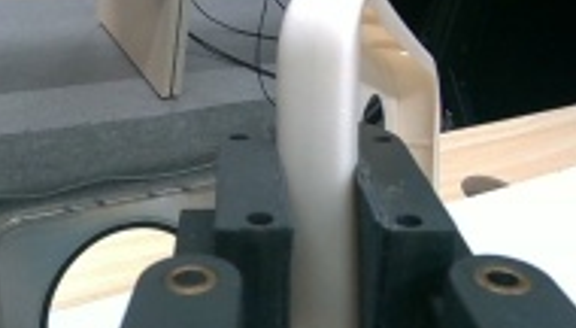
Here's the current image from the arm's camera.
[request] Compared with the point at (480, 92), is the point at (131, 68) farther from the camera? Reply YES or NO.
[reply] YES
[request] Identify whichever of the point at (74, 250) and the point at (507, 201) lies farther from the camera.
[reply] point at (507, 201)
[request] does the camera sit more than 0.99m from the point at (180, 10)
Reply YES or NO.
[reply] YES
[request] Report the depth value at the point at (507, 50). I need it in m. Leave out the unit.
[reply] 1.43
[request] How far does the point at (565, 34) lie from the point of view of this shot (m)? Leave out the unit.
[reply] 1.32
